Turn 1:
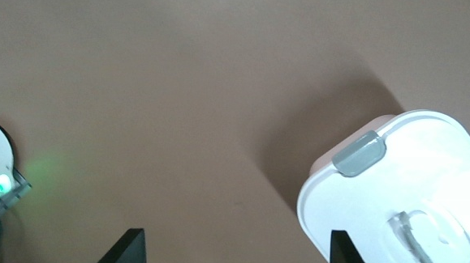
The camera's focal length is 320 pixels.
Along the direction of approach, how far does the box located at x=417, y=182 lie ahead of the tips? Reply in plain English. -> Along the tool axis, the box located at x=417, y=182 sits beyond the tool tip by 22.9cm.
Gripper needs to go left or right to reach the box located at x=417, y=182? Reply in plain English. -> To grasp the box located at x=417, y=182, the jaws have to slide right.
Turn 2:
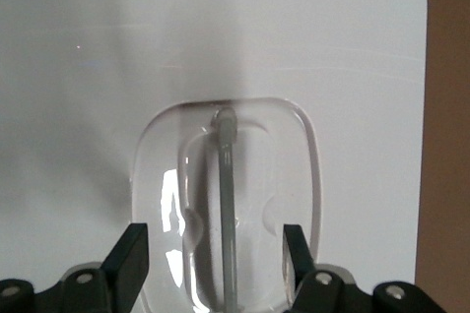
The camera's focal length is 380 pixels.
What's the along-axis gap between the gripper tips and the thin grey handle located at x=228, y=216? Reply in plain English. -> Ignoring sideways offset, the thin grey handle located at x=228, y=216 is ahead of the fingertips along the approach axis by 2.2cm.
